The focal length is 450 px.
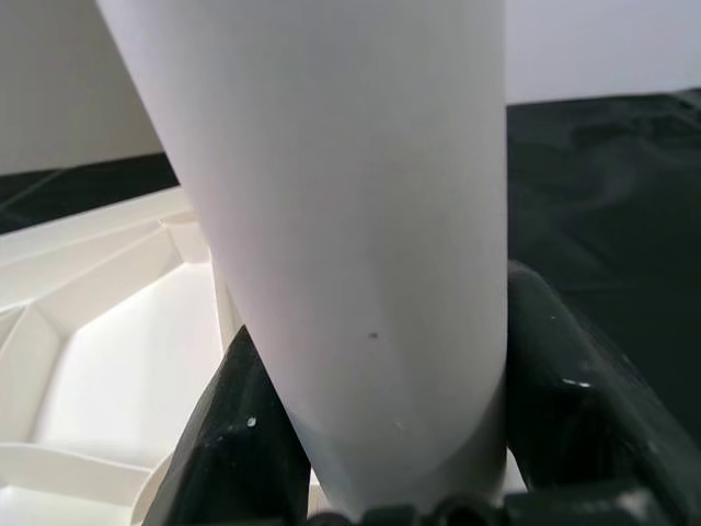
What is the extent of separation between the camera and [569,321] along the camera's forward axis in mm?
64

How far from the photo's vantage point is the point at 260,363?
6.8 centimetres

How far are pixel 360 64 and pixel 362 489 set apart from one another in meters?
0.06

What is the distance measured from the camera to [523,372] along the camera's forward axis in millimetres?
61

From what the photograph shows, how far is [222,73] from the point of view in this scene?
47mm

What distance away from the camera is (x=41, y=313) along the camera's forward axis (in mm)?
258

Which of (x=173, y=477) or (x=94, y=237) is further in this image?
(x=94, y=237)

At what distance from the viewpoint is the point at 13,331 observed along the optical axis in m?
0.24

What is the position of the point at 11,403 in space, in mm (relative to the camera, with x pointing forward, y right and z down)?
(212, -163, 71)

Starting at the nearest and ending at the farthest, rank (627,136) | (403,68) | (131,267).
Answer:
1. (403,68)
2. (131,267)
3. (627,136)

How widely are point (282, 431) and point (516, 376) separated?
0.113 ft

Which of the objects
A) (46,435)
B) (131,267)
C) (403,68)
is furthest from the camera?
(131,267)

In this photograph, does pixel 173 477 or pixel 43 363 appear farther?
pixel 43 363

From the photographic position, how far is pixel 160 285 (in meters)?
0.29

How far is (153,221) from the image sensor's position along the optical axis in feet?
1.11

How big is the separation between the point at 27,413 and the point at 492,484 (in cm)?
24.0

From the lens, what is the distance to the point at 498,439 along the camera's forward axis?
68mm

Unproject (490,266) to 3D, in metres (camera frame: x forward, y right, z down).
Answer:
(0.056, 0.017, 0.001)

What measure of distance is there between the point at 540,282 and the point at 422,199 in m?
0.03

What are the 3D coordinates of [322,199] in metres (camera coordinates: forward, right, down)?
(0.052, -0.003, -0.007)
